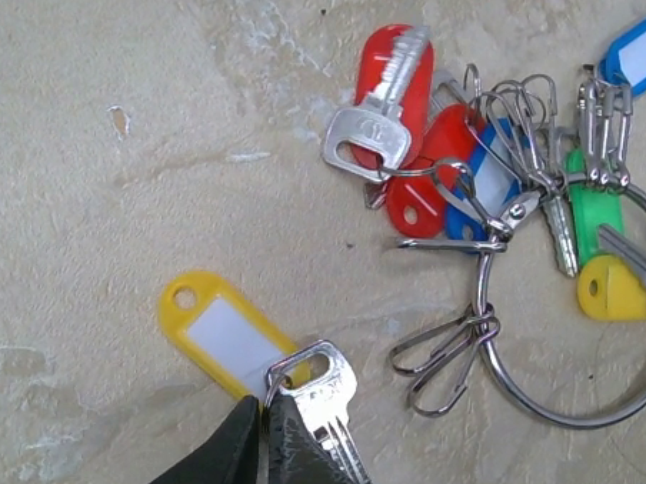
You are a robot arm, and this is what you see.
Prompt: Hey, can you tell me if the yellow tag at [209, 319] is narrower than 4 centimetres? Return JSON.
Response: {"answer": true}

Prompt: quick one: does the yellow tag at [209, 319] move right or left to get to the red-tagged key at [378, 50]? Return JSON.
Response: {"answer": "right"}

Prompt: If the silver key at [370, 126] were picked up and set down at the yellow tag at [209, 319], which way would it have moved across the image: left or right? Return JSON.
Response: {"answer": "left"}

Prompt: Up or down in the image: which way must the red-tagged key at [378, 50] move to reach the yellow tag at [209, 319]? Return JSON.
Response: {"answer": "down"}

